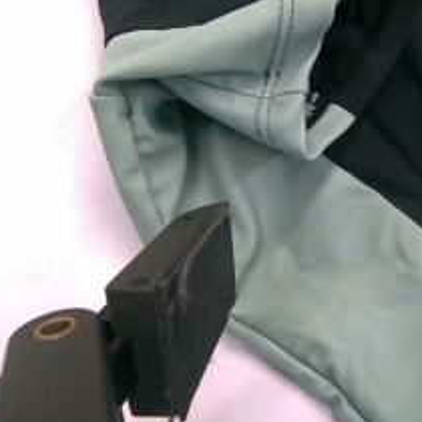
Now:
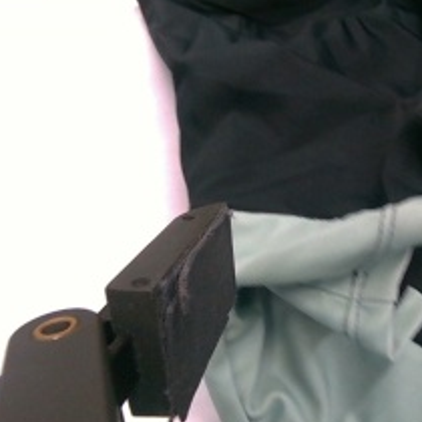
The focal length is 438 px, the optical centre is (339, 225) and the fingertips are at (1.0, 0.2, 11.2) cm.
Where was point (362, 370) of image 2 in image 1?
[291, 199]
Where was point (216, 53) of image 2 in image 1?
out of view
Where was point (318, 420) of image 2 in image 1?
[246, 247]
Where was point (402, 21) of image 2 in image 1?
out of view
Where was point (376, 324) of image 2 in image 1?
[287, 115]
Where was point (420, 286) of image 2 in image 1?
[343, 101]
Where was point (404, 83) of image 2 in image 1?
out of view
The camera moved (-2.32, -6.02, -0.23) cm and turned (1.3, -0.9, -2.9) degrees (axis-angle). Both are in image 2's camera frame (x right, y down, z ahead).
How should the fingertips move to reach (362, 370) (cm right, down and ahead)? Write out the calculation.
Match in image 1: (291, 199)
Lens distortion: small
Corrected for the turn = (291, 199) rotated by (-1.3, 0.9, 2.9) degrees = (299, 207)
Disparity in y = 207 - 370 = -163 px
Pixels from centre = 207 - 225 = -18 px
Depth = (focal length * move down - pixels from centre * move ahead) / disparity = (438 * (-6.02) - (-18) * (-0.23)) / (-163) = (-2636.76 - 4.14) / (-163) = -2640.9 / (-163) = 16.2 cm
Right of the camera = (x - centre x) * depth / focal length = (362 - 339) * 16.2 / 438 = 0.9 cm
Down from the camera = (y - centre y) * depth / focal length = (370 - 225) * 16.2 / 438 = 5.4 cm
Offset = (right, down, depth) - fingertips = (0.9, 5.4, 16.2) - (1.0, 0.2, 11.2) = (-0.1, 5.2, 5.0) cm
Is that point where the fingertips would close? no
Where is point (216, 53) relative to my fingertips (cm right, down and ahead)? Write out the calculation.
Match in image 1: out of view, so can't triangulate
Depth by eye ~ 18.2 cm
Right of the camera = (x - centre x) * depth / focal length = (216 - 339) * 18.2 / 438 = -5.1 cm
Down from the camera = (y - centre y) * depth / focal length = (53 - 225) * 18.2 / 438 = -7.1 cm
Offset = (right, down, depth) - fingertips = (-5.1, -7.1, 18.2) - (1.0, 0.2, 11.2) = (-6.1, -7.3, 7.0) cm
Is that point where the fingertips would close? no
